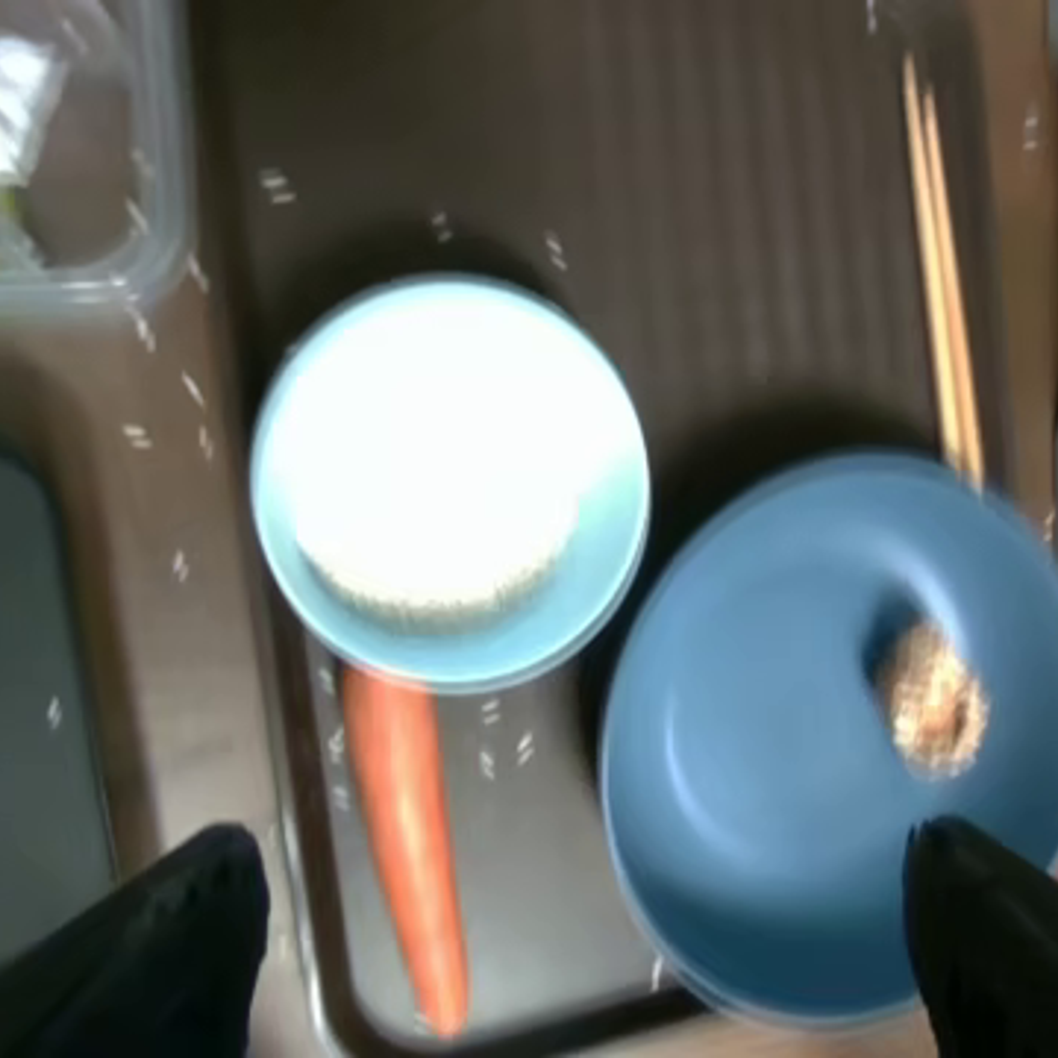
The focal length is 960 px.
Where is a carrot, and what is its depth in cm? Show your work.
Pixel: (386, 706)
Endpoints: (374, 858), (452, 844)
Span in pixels = sqrt((452 - 374)**2 + (858 - 844)**2) = 79 px
Physical span ~ 2.6 cm
Distance from the camera = focal length * physical span / span in pixels = 960 * 2.6 / 79 = 31.6 cm
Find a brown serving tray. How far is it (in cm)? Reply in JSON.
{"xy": [621, 151], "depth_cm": 34.5}
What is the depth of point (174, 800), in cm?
31.1
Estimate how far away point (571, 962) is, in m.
0.354
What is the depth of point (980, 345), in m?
0.394
